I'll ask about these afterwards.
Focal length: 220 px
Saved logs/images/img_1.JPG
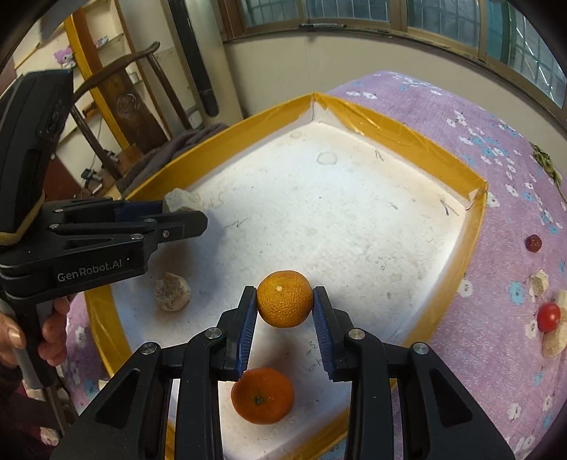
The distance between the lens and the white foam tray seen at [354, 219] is 6.7 inches.
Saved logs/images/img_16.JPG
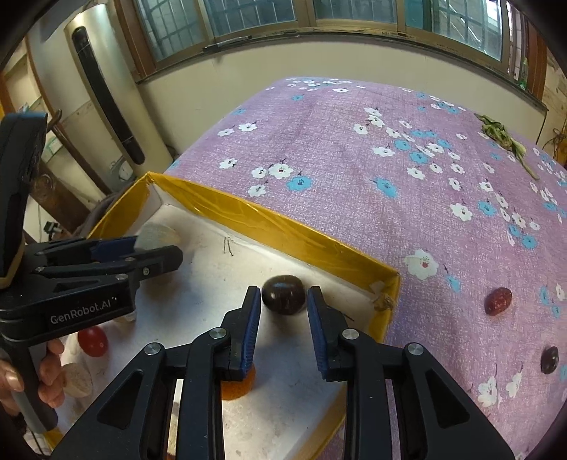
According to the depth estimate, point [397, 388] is 2.2 inches from the camera.
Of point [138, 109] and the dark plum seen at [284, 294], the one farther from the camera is point [138, 109].
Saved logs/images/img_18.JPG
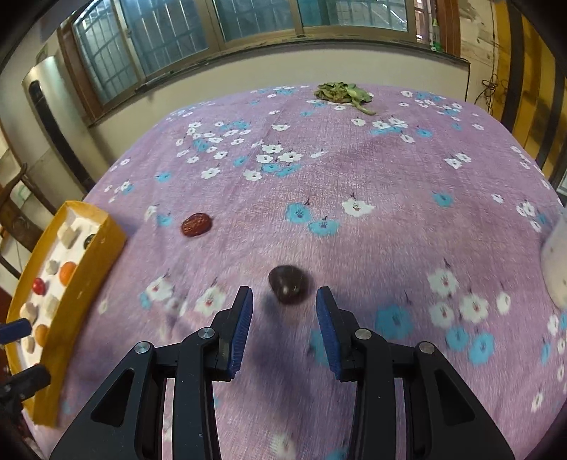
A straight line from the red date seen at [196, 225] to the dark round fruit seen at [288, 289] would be 4.2 inches long.
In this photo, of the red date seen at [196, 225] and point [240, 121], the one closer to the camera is the red date seen at [196, 225].
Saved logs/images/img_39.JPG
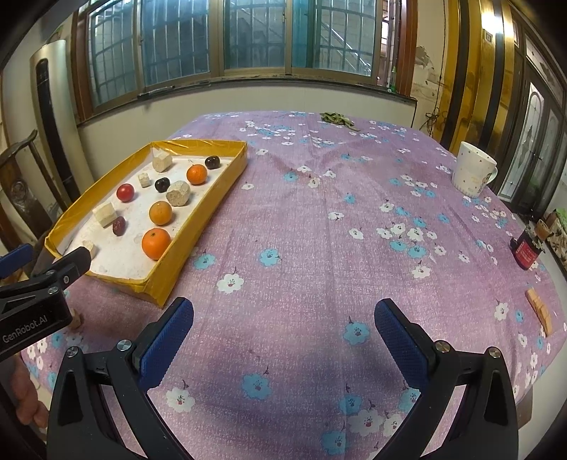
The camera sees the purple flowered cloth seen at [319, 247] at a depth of 9.3 inches.
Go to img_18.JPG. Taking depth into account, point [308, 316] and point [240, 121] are 13.5 inches apart.
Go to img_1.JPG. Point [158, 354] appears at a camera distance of 2.4 inches.
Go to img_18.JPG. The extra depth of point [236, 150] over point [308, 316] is 5.8 inches.
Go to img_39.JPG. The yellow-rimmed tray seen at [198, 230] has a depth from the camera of 9.1 inches.
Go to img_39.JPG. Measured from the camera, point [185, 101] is 45.4 inches away.
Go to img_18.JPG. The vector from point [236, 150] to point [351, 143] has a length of 6.0 inches.
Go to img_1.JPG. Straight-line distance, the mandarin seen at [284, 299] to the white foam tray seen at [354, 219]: 3.9 inches.
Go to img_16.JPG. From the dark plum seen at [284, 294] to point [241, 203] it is 2.5 inches.
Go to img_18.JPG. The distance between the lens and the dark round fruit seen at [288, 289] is 4.9 inches.
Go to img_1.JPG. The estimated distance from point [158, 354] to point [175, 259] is 4.7 inches.
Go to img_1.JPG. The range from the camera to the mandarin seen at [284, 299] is 4.1 inches.
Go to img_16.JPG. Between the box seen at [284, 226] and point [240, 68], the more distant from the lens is point [240, 68].
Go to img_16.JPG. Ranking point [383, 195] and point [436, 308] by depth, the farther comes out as point [383, 195].
